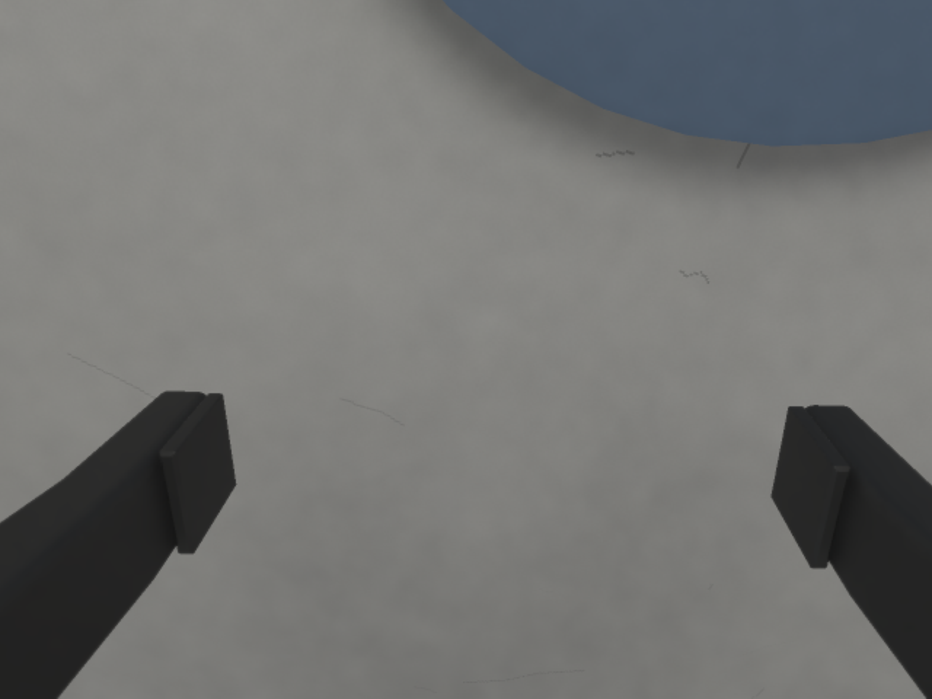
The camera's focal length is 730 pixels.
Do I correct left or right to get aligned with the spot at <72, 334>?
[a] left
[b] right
[a]
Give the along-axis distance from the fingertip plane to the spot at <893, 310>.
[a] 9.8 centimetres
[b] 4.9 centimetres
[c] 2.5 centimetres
[a]
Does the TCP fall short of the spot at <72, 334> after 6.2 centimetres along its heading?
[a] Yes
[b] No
[a]
